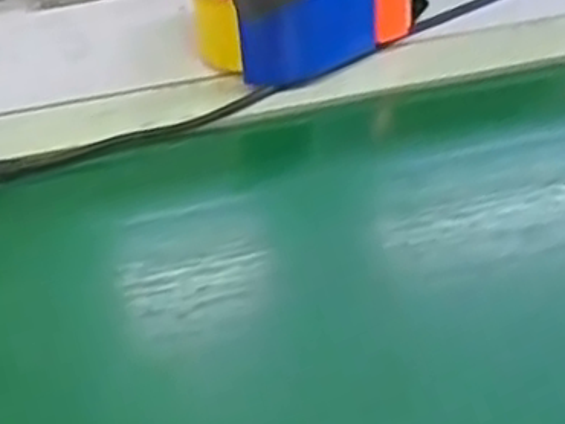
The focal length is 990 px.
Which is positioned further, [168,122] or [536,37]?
[536,37]

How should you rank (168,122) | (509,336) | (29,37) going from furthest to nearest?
(29,37)
(168,122)
(509,336)

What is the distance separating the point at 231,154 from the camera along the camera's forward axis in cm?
71.0

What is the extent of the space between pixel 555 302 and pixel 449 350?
0.08 meters

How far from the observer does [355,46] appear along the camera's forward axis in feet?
2.36

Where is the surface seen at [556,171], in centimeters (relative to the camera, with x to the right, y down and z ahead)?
(17.2, -2.5, 63.4)

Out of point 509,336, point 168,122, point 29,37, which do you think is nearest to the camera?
point 509,336

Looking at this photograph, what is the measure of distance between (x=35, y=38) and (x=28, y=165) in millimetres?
154

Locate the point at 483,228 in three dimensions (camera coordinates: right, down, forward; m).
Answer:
(0.122, 0.010, 0.610)

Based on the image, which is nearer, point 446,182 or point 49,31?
point 446,182

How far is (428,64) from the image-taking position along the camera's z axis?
774 mm

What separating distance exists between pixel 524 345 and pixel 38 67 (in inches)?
15.49

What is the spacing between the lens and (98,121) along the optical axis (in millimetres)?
668

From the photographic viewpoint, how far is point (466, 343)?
0.61m

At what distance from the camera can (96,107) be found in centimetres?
68.0

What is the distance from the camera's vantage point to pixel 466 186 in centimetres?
62.8

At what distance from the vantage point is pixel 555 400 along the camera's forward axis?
0.56 m

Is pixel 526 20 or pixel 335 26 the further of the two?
pixel 526 20

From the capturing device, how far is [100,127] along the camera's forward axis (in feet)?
2.17

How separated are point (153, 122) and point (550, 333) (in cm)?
28.8

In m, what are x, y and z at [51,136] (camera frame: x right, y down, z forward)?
(-0.156, -0.051, 0.658)

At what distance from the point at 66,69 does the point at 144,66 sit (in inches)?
2.35

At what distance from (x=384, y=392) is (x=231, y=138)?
0.21 meters
